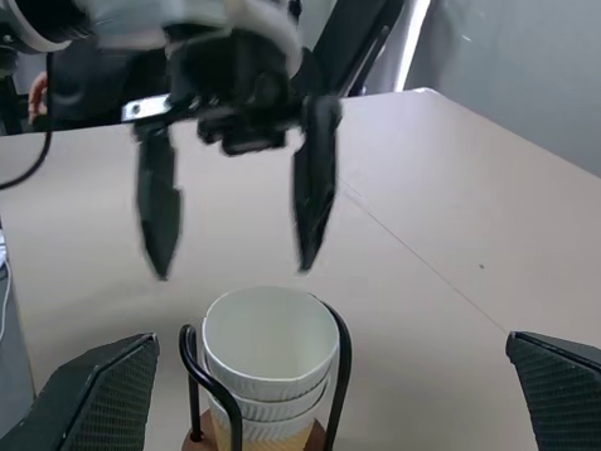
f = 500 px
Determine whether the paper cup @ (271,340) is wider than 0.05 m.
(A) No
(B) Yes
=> (B) Yes
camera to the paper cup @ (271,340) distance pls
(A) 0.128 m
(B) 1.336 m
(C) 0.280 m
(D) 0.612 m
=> (C) 0.280 m
